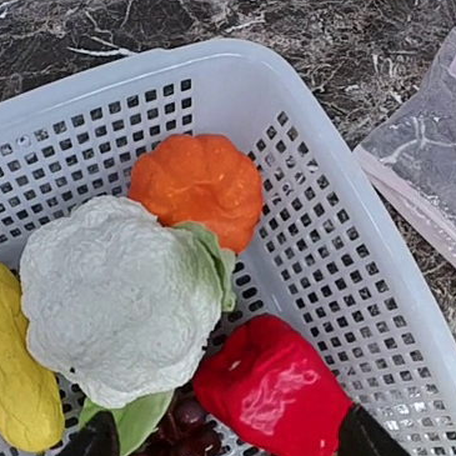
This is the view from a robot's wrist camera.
Would pushing the cauliflower toward the gripper mean moving it leftward in the camera's view? Answer in JSON. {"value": "no"}
For a grab at the centre of this view, which way would the grab be too far relative to the cauliflower, left or right? Answer in JSON. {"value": "right"}
